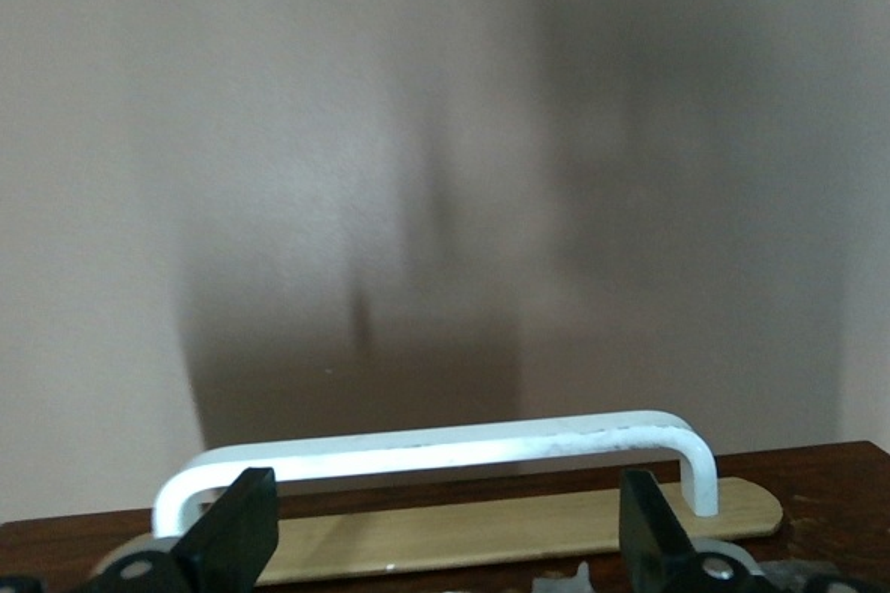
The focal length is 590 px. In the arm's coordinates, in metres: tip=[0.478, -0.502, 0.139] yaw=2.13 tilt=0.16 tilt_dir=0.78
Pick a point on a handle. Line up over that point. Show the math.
Handle: at (437, 446)
Where the gripper would land: (450, 465)
Gap right in the picture ≈ -0.003 m
Gap up in the picture ≈ 0.006 m
Picture right, in the arm's axes = (cos(yaw), sin(yaw)) = (cos(2.13), sin(2.13)) = (-0.531, 0.848)
Picture up, in the arm's axes = (-sin(yaw), cos(yaw)) = (-0.848, -0.531)
Move = gap right · picture right + gap up · picture up = -0.003 · (-0.531, 0.848) + 0.006 · (-0.848, -0.531) = (-0.003, -0.006) m
Target = tip + move = (0.478, -0.502) + (-0.003, -0.006) = (0.475, -0.508) m
Length of the move = √((-0.003)² + (-0.006)²) = 0.007 m
Lined up before moving (within 0.02 m)? 0.007 < 0.02, so yes
